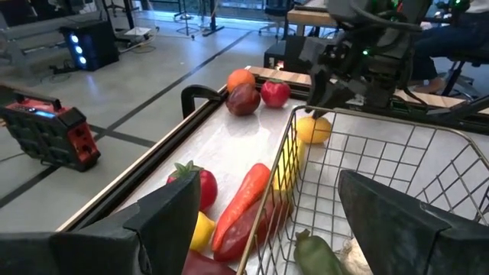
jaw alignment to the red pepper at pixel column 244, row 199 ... 0.6in left / 5.4in down
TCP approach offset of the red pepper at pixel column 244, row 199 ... 7.6in
